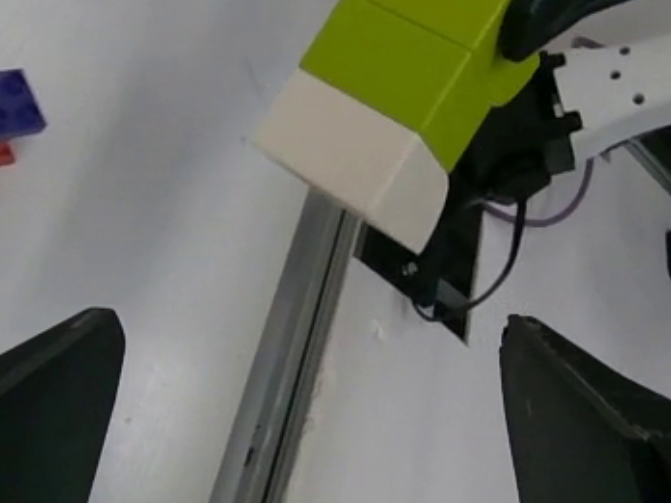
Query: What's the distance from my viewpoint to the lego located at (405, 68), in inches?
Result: It's roughly 6.0 in from the lens.
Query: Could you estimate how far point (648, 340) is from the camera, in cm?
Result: Somewhere near 80.4 cm.
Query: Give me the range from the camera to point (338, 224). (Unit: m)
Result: 0.544 m, roughly.
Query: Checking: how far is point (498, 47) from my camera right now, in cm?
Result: Depth: 16.0 cm.
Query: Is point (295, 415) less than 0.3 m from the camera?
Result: No
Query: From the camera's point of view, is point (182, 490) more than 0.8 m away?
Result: No
